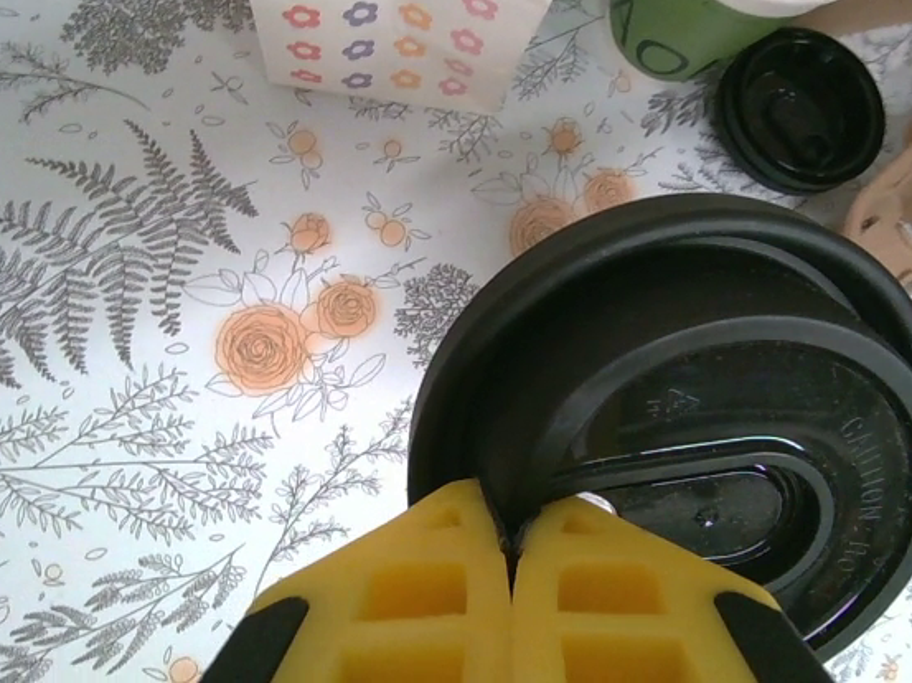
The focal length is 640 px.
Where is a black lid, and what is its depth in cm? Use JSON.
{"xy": [799, 101], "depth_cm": 35.7}
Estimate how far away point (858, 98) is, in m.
0.349
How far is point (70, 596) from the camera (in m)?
0.264
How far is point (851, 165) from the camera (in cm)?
33.9
